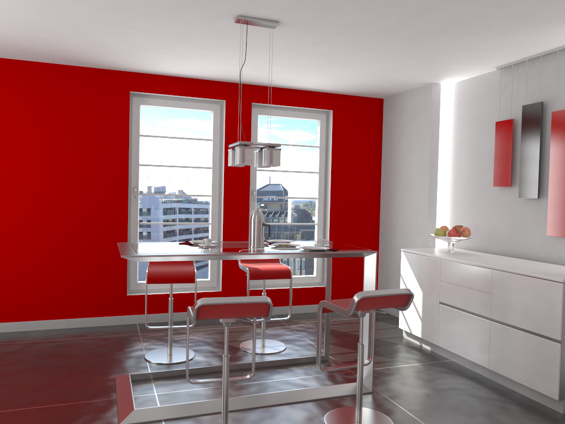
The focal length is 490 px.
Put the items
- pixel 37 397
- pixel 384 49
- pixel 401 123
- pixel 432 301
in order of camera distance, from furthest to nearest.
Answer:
pixel 401 123 > pixel 432 301 > pixel 384 49 > pixel 37 397

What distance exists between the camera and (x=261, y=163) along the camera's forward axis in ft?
11.7

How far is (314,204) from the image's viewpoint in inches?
232

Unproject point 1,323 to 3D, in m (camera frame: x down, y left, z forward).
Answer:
(1.06, 2.68, 4.67)

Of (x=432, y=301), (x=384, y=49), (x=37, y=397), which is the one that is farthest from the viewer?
(x=432, y=301)

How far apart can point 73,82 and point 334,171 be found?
2.97 m

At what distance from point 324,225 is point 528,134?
8.33 feet

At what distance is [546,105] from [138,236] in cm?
406

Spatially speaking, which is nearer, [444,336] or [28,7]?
[28,7]

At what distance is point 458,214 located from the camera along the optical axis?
16.6 ft

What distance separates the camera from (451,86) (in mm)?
5175

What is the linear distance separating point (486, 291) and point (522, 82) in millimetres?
1910

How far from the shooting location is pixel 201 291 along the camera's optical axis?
5.36m

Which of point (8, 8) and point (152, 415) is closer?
point (152, 415)

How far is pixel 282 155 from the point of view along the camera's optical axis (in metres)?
5.74

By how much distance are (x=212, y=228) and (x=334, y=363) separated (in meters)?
2.16

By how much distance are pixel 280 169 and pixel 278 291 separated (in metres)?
1.43

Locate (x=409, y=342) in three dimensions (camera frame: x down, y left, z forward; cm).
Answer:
(125, -122, 470)

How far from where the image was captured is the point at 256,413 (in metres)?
3.07

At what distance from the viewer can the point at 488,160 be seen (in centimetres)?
467

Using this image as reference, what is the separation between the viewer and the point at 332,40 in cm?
384

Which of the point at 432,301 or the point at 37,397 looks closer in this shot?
the point at 37,397

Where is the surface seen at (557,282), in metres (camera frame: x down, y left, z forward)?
(0.46, -1.78, 3.17)
